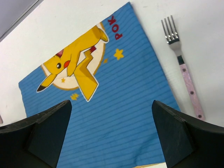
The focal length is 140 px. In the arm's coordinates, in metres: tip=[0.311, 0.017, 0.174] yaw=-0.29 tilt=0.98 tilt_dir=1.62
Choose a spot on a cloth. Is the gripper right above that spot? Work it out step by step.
Cloth: at (115, 105)
Spot straight below the gripper: (146, 96)
Error right in the picture ≈ -0.076 m
Error up in the picture ≈ -0.023 m
Picture right, in the arm's axes = (cos(yaw), sin(yaw)) = (cos(-0.29), sin(-0.29)) = (0.958, -0.286)
Picture up, in the arm's axes = (-sin(yaw), cos(yaw)) = (0.286, 0.958)
Move = error right · picture right + error up · picture up = -0.076 · (0.958, -0.286) + (-0.023) · (0.286, 0.958) = (-0.079, 0.000) m
Target = tip + move = (0.311, 0.017) + (-0.079, 0.000) = (0.232, 0.017) m
Distance to move = √((-0.079)² + 0.000²) = 0.079 m
Lined up (within 0.02 m)? 0.079 ≥ 0.02, so no
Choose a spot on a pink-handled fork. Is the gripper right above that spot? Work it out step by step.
Pink-handled fork: at (184, 71)
Spot straight below the gripper: (146, 96)
Error right in the picture ≈ 0.075 m
Error up in the picture ≈ 0.049 m
Picture right, in the arm's axes = (cos(yaw), sin(yaw)) = (cos(-0.29), sin(-0.29)) = (0.958, -0.286)
Picture up, in the arm's axes = (-sin(yaw), cos(yaw)) = (0.286, 0.958)
Move = error right · picture right + error up · picture up = 0.075 · (0.958, -0.286) + 0.049 · (0.286, 0.958) = (0.086, 0.025) m
Target = tip + move = (0.311, 0.017) + (0.086, 0.025) = (0.397, 0.042) m
Distance to move = √(0.086² + 0.025²) = 0.090 m
Lined up (within 0.02 m)? 0.090 ≥ 0.02, so no
